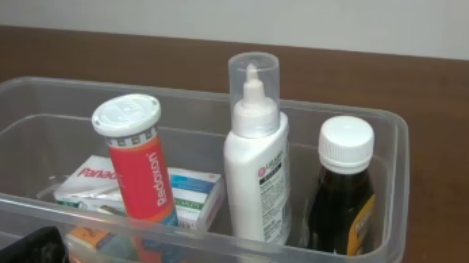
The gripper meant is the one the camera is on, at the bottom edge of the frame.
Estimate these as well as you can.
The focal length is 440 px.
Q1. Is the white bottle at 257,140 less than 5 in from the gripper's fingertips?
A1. no

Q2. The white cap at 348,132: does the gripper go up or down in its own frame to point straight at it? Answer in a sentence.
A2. In the gripper's own frame, pointing straight at the white cap at 348,132 requires the gripper to move down.

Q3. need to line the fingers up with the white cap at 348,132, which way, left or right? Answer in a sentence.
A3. The side of the gripper that the white cap at 348,132 is on is the right.

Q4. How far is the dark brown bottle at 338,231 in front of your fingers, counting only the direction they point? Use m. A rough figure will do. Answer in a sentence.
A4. For the fingertips to be even with the dark brown bottle at 338,231, the arm must advance 0.13 m.

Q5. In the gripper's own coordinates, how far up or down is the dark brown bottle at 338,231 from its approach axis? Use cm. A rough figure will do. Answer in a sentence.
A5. In the gripper frame, the vertical correction needed to align with the dark brown bottle at 338,231 is 11 cm down.

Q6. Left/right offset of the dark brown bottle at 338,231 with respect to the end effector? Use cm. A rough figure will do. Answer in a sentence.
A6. The horizontal offset in the image from the tool tip to the dark brown bottle at 338,231 is 4 cm to the right.

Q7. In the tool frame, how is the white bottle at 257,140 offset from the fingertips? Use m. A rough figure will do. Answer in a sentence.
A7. Measured from the fingertips in the gripper frame, the white bottle at 257,140 lies 0.01 m to the left, 0.07 m down and 0.16 m forward.

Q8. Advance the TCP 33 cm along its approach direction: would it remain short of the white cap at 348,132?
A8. no

